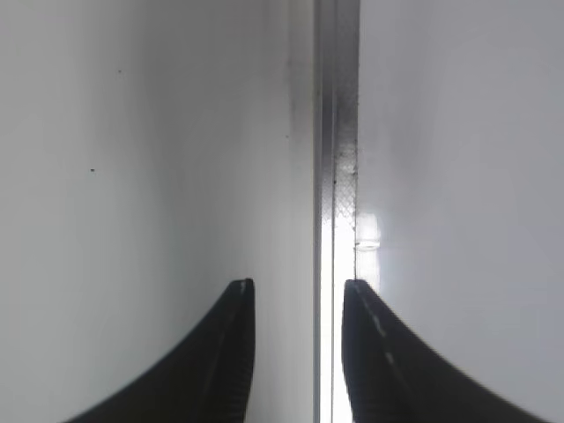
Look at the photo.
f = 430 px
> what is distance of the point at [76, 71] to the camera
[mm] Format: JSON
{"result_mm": 211}
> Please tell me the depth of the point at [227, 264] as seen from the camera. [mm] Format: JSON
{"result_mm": 223}
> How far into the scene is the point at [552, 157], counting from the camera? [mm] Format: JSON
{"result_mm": 205}
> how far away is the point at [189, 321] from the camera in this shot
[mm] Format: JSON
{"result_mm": 230}
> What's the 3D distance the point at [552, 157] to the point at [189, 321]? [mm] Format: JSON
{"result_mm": 196}
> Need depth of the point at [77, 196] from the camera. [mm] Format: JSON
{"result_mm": 221}
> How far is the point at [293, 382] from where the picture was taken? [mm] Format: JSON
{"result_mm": 232}
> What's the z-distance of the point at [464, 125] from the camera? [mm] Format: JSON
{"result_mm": 204}
